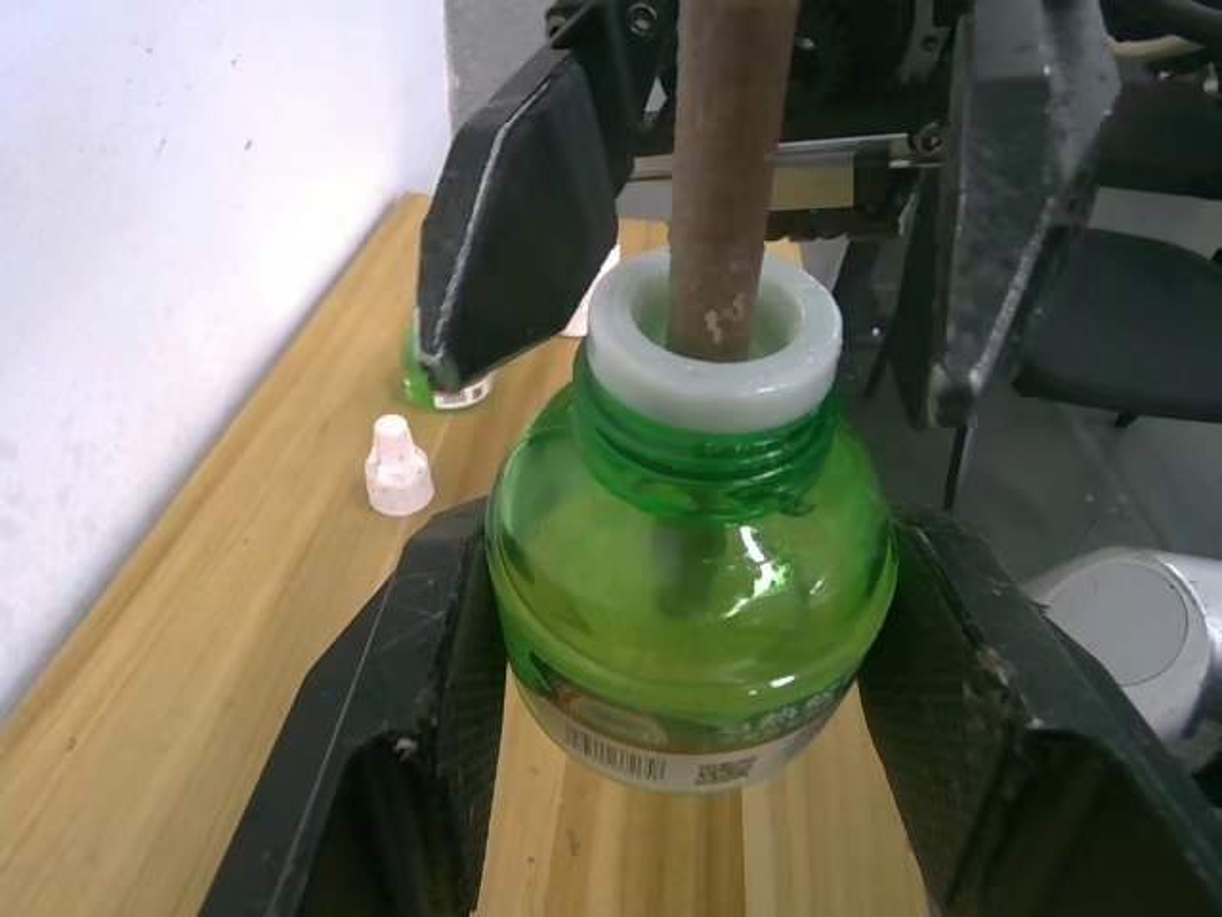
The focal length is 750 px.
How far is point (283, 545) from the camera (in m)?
0.317
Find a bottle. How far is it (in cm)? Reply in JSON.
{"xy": [690, 526], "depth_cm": 6.4}
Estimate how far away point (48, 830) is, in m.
0.229
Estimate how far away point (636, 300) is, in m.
0.065
